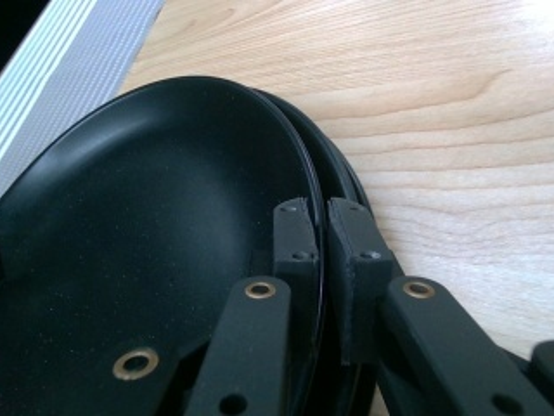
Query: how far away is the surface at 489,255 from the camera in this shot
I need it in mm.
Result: ~127 millimeters.
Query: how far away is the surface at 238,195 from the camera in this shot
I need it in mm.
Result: ~161 millimeters.
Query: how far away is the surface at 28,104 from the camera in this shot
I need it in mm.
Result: ~413 millimeters.
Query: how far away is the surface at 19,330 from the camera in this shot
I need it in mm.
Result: ~190 millimeters.
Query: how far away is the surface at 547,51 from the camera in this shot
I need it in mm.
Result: ~149 millimeters.
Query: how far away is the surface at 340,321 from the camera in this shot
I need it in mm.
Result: ~80 millimeters.
